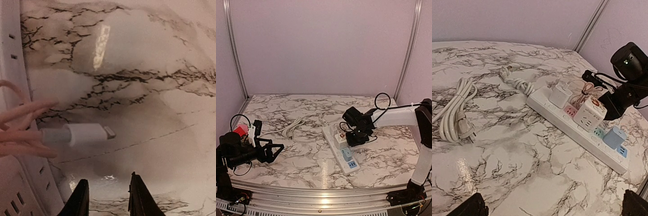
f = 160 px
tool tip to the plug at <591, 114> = 11.7 inches
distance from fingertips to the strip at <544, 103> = 12.4 inches
